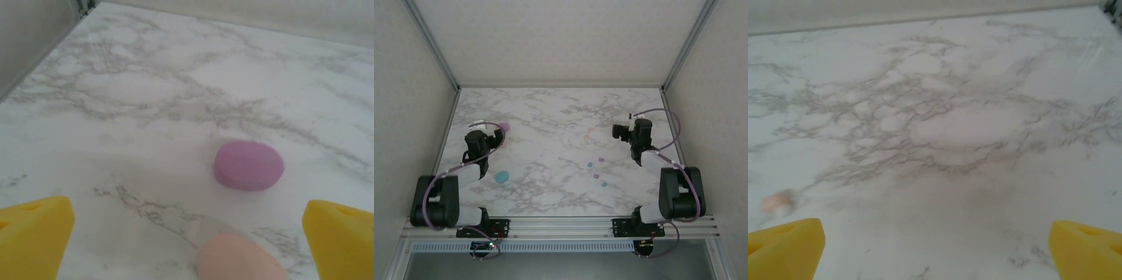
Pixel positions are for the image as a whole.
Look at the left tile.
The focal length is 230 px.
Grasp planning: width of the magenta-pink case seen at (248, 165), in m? 0.059 m
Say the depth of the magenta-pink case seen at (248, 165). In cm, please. 19.4 cm
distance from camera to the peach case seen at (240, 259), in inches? 5.9 in
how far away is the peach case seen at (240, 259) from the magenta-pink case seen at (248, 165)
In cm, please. 7.5 cm
